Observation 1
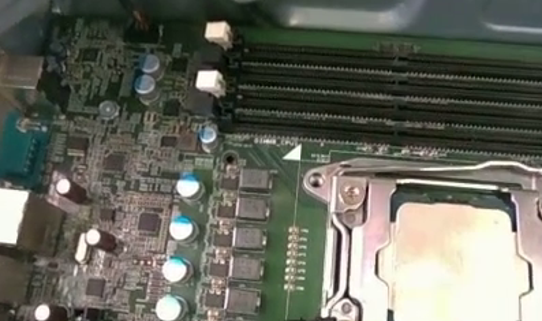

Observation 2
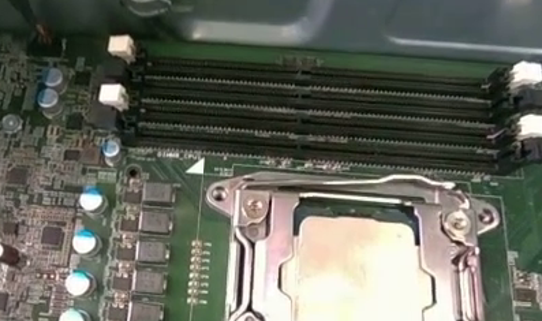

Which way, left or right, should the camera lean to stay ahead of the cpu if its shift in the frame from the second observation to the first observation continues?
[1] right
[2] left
1
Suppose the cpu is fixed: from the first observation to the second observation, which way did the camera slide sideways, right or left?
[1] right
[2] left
1
